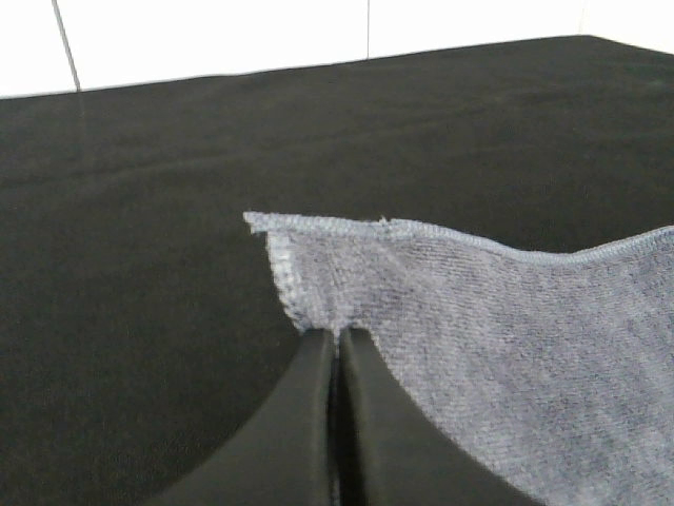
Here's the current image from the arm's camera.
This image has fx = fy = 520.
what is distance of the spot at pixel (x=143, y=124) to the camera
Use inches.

20.5 inches.

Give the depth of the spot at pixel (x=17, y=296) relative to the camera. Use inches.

11.7 inches.

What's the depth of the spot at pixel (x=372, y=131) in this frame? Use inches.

19.8 inches.

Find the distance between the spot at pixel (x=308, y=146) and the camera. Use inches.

18.7 inches.

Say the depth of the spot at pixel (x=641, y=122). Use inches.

20.1 inches.

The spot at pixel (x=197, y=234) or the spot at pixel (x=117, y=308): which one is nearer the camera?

The spot at pixel (x=117, y=308).

